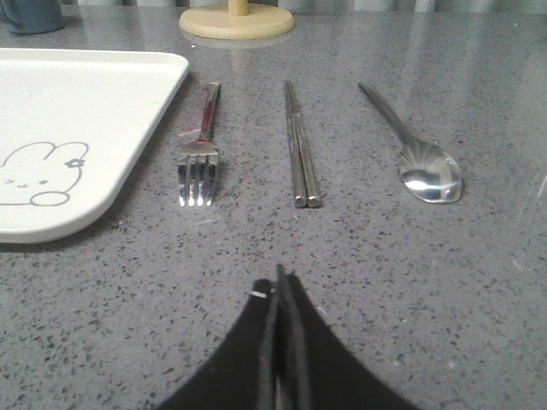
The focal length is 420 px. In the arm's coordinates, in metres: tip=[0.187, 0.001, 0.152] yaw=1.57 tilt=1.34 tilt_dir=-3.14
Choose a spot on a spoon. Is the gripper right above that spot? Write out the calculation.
Spoon: pixel (430, 172)
Spot straight below the gripper: (287, 404)
Gap right in the image: about 0.093 m
Gap up in the image: about 0.145 m
Image right, in the arm's axes = (cos(yaw), sin(yaw)) = (cos(1.57), sin(1.57)) = (0.001, 1.000)
Image up, in the arm's axes = (-sin(yaw), cos(yaw)) = (-1.000, 0.001)
Move = gap right * image right + gap up * image up = 0.093 * (0.001, 1.000) + 0.145 * (-1.000, 0.001) = (-0.145, 0.093) m
New position = tip + move = (0.187, 0.001) + (-0.145, 0.093) = (0.042, 0.094) m
Length of the move = sqrt((-0.145)^2 + 0.093^2) = 0.172 m
Lined up (within 0.02 m)? 0.172 >= 0.02, so no
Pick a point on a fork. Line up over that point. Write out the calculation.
Fork: pixel (198, 168)
Spot straight below the gripper: (287, 404)
Gap right in the image: about -0.047 m
Gap up in the image: about 0.135 m
Image right, in the arm's axes = (cos(yaw), sin(yaw)) = (cos(1.57), sin(1.57)) = (0.001, 1.000)
Image up, in the arm's axes = (-sin(yaw), cos(yaw)) = (-1.000, 0.001)
Move = gap right * image right + gap up * image up = -0.047 * (0.001, 1.000) + 0.135 * (-1.000, 0.001) = (-0.135, -0.047) m
New position = tip + move = (0.187, 0.001) + (-0.135, -0.047) = (0.052, -0.046) m
Length of the move = sqrt((-0.135)^2 + (-0.047)^2) = 0.143 m
Lined up to begin with (within 0.02 m)? 0.143 >= 0.02, so no
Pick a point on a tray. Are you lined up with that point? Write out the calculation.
Tray: pixel (82, 111)
Spot straight below the gripper: (287, 404)
Gap right in the image: about -0.150 m
Gap up in the image: about 0.228 m
Image right, in the arm's axes = (cos(yaw), sin(yaw)) = (cos(1.57), sin(1.57)) = (0.001, 1.000)
Image up, in the arm's axes = (-sin(yaw), cos(yaw)) = (-1.000, 0.001)
Move = gap right * image right + gap up * image up = -0.150 * (0.001, 1.000) + 0.228 * (-1.000, 0.001) = (-0.228, -0.150) m
New position = tip + move = (0.187, 0.001) + (-0.228, -0.150) = (-0.041, -0.149) m
Length of the move = sqrt((-0.228)^2 + (-0.150)^2) = 0.273 m
Lined up (within 0.02 m)? 0.273 >= 0.02, so no
